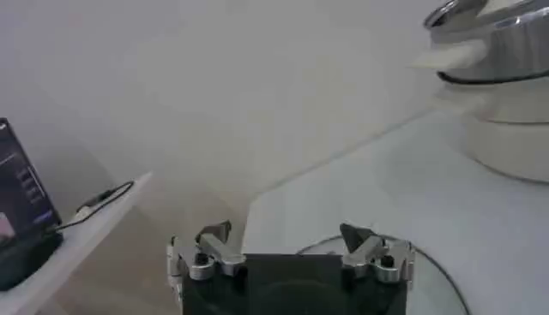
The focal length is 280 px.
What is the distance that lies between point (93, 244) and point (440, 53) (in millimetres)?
534

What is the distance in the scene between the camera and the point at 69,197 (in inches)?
31.05

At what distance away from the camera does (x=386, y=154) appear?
0.591 m

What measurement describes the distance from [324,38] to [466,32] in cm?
33.0

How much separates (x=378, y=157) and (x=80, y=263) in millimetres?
550

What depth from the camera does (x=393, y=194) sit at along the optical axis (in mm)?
474

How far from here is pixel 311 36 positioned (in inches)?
23.47

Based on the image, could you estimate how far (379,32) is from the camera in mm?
586

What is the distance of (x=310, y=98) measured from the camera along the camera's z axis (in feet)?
2.127

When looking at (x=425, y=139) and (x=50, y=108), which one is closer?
(x=425, y=139)

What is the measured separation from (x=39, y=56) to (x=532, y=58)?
87.4 centimetres

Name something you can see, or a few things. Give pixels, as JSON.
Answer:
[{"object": "clear glass cover", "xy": [437, 282]}]

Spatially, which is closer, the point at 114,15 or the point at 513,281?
the point at 513,281

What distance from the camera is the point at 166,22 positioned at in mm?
600

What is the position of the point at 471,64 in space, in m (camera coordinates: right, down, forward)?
(0.217, -0.102, 0.306)

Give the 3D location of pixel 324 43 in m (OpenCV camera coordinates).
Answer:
(0.111, -0.244, 0.600)

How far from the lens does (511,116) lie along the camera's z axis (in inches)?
12.61

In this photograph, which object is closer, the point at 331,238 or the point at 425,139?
the point at 331,238
